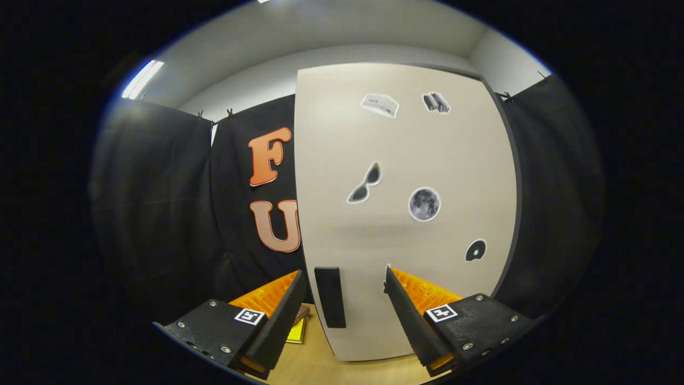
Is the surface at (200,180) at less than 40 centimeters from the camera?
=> Nope
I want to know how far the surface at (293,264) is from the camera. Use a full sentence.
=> From where the picture was taken, the surface at (293,264) is about 0.737 meters away.
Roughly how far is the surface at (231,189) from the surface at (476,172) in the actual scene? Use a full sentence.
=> The distance of the surface at (231,189) from the surface at (476,172) is about 0.997 meters.
